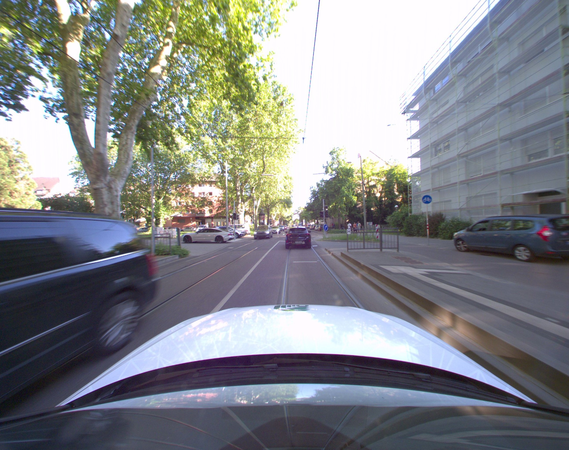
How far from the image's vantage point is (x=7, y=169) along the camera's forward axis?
2802 cm

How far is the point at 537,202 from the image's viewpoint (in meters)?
11.0

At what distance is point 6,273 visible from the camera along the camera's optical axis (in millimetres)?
1705

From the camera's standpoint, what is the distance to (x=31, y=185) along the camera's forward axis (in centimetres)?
3135

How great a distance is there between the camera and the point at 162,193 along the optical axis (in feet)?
150

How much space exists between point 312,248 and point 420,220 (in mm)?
12994

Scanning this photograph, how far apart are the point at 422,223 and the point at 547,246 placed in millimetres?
12533

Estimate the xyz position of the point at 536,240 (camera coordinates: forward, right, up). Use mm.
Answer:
(7204, 8400, -549)

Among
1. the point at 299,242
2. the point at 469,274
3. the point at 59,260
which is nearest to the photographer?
the point at 59,260

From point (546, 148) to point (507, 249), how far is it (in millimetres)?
8076

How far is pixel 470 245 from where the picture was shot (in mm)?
9975

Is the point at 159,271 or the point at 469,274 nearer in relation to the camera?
the point at 159,271

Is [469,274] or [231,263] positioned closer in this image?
[469,274]

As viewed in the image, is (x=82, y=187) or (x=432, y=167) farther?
(x=82, y=187)

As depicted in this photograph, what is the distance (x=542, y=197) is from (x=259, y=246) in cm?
1727

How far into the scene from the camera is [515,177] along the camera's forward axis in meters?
12.8

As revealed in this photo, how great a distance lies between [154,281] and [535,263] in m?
10.9

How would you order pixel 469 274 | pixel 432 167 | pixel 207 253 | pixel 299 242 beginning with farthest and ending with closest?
1. pixel 432 167
2. pixel 299 242
3. pixel 207 253
4. pixel 469 274

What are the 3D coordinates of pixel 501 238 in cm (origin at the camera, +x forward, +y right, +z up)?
(836, 836, -55)

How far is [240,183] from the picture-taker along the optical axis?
33.4 m

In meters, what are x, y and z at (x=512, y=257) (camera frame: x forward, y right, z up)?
(8.28, 8.71, -1.29)

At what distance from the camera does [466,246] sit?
10318 millimetres

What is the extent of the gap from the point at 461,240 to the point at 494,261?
3552 millimetres
